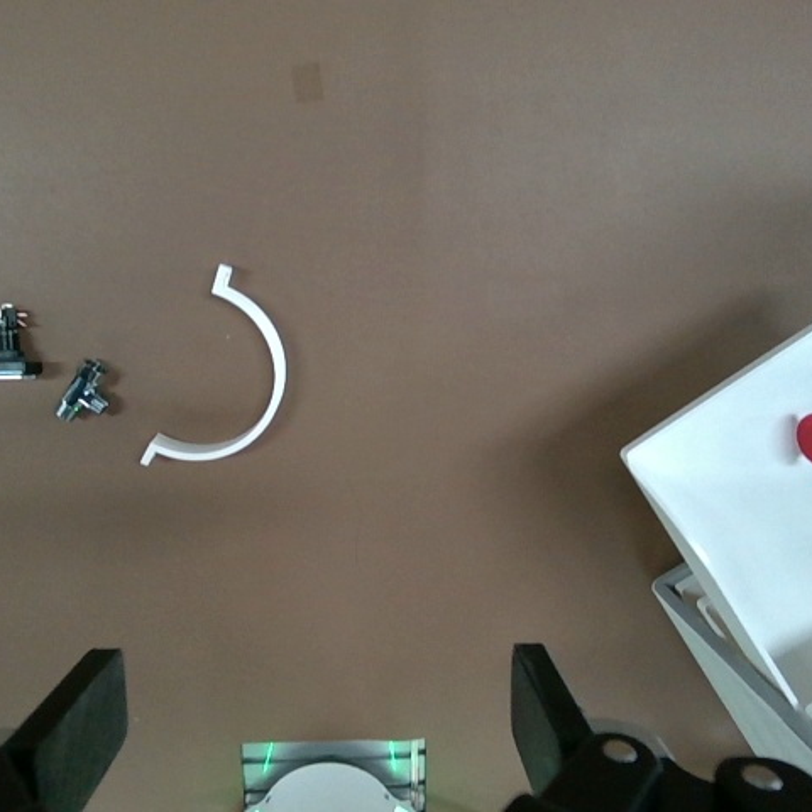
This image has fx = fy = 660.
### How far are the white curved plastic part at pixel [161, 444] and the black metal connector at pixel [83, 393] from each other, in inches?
3.2 inches

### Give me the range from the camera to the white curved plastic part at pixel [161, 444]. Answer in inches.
23.5 inches

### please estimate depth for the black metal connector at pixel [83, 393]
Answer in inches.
22.9 inches

